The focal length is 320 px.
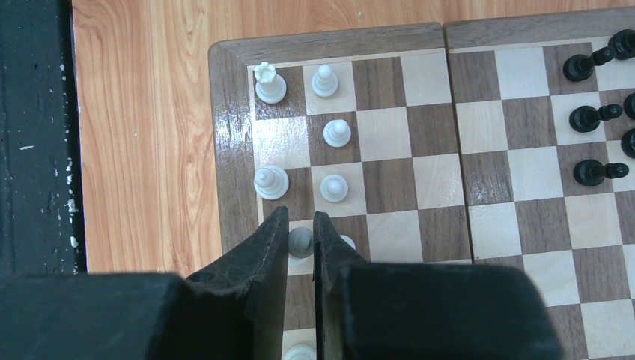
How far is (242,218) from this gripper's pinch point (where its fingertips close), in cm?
5.2

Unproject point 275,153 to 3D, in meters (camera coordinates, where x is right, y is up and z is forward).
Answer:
(-0.023, 0.015, 0.190)

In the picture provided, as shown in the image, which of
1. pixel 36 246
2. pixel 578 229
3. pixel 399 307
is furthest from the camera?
pixel 36 246

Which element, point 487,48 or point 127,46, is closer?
point 487,48

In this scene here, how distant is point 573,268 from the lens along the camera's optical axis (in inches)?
7.26

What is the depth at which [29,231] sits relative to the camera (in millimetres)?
211

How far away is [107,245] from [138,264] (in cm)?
2.5

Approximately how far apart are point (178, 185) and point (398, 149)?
0.144 meters

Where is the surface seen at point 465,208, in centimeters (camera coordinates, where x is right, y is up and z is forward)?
(8.8, -1.7, 18.7)

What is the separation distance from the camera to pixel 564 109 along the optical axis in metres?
0.191

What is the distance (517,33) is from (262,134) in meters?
0.167

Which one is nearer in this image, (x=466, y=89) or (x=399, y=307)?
(x=399, y=307)

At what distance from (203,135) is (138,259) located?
0.092m

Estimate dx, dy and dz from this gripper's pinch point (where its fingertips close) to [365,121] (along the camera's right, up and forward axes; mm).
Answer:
(36, 51, 41)

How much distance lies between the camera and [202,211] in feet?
0.695

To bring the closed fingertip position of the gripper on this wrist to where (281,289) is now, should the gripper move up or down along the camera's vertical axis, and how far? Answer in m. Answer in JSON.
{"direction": "down", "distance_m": 0.022}

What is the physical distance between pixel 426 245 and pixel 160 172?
17.5 centimetres

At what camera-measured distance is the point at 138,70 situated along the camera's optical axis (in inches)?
8.62

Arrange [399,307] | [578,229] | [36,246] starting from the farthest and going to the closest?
[36,246]
[578,229]
[399,307]

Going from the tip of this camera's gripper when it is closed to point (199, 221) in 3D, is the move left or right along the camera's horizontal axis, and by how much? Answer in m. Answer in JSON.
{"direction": "left", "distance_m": 0.070}

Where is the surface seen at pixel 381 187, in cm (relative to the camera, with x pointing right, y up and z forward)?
(3.9, -0.6, 18.8)

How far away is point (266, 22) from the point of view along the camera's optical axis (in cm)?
22.2

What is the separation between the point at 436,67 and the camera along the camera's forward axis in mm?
193

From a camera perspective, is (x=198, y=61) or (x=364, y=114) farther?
(x=198, y=61)

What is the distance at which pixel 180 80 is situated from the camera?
0.218 metres

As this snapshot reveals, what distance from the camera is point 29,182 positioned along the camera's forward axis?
21.3 cm

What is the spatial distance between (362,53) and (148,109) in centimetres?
14.6
